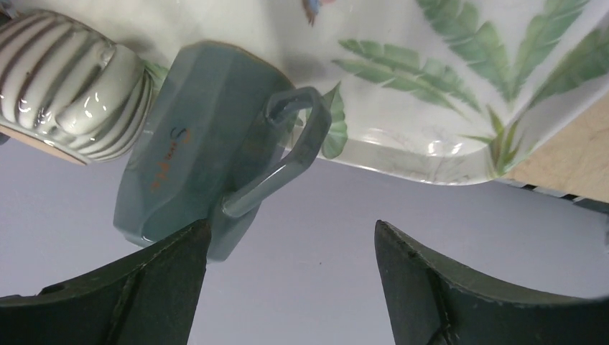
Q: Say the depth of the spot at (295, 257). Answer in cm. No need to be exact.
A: It's 27 centimeters away.
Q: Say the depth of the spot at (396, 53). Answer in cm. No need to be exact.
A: It's 14 centimeters away.
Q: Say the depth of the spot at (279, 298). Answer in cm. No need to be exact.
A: It's 26 centimeters away.
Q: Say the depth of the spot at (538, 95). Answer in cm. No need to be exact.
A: It's 13 centimeters away.
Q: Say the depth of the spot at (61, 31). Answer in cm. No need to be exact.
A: It's 19 centimeters away.
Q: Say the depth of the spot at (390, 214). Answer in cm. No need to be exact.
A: It's 28 centimeters away.
